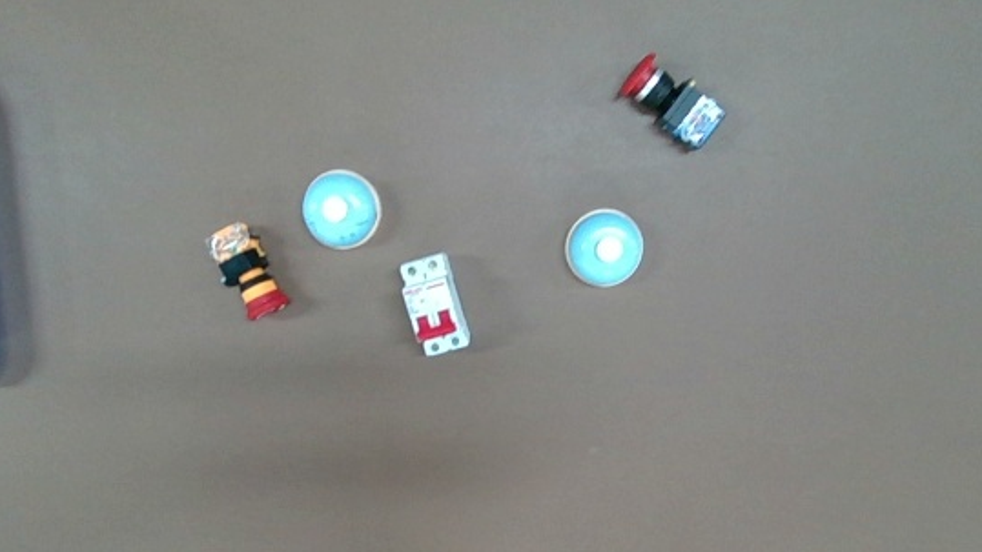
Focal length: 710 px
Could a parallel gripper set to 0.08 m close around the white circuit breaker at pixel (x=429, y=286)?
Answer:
yes
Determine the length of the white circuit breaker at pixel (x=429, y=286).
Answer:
roughly 0.076 m
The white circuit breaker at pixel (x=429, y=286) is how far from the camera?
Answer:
roughly 0.548 m
